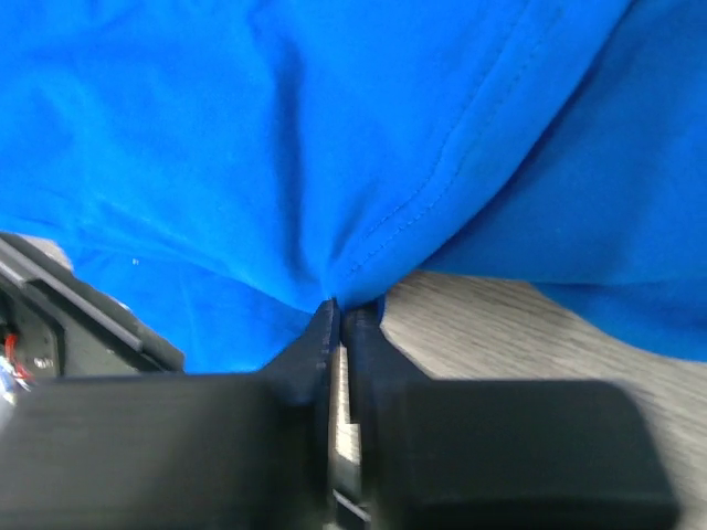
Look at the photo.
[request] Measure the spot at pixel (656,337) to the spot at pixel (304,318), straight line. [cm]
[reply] Just about 11.8 centimeters.
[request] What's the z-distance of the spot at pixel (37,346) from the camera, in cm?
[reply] That's 35.4 centimeters.
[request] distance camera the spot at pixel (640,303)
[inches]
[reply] 4.3 inches.
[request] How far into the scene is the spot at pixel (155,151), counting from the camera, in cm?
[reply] 15.0 centimeters from the camera.
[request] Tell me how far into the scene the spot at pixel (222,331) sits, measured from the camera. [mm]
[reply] Around 201 millimeters.
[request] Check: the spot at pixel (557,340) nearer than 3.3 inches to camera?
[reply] no
